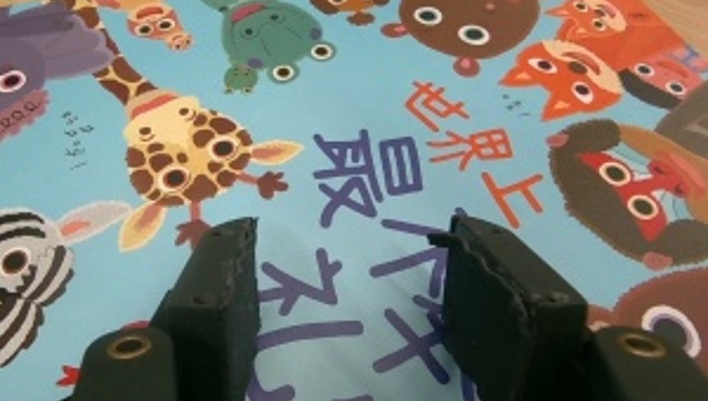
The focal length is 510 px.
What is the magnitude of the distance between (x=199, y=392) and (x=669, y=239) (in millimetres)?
112

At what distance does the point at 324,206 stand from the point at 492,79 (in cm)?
6.6

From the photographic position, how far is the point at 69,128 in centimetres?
13.4

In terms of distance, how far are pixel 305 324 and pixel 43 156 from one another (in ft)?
0.27

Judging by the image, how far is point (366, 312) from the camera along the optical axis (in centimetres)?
11.0

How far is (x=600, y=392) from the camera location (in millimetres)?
63

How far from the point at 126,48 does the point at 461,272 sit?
0.12m

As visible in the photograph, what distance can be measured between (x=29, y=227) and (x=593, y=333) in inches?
4.70

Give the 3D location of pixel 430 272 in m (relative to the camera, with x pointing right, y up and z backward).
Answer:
(0.017, -0.016, -0.117)

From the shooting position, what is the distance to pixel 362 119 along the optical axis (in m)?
0.14

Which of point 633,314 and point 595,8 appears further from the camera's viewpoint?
point 595,8

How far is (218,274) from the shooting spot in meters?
0.07

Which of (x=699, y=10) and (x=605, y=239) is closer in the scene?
(x=605, y=239)

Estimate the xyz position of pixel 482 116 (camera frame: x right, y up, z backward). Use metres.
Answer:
(0.035, 0.023, -0.145)

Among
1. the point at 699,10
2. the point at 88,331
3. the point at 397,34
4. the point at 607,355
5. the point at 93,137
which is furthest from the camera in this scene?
the point at 699,10

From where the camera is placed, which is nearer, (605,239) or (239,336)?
(239,336)

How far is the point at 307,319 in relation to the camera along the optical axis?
0.11 m

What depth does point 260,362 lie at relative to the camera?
0.10 meters

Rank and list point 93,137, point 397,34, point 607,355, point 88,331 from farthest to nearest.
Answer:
point 397,34 → point 93,137 → point 88,331 → point 607,355

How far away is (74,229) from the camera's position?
0.12 m

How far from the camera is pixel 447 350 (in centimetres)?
10.6

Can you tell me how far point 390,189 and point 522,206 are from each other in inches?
1.26

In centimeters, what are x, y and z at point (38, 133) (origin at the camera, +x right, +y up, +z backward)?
(-8.5, 1.8, -13.3)
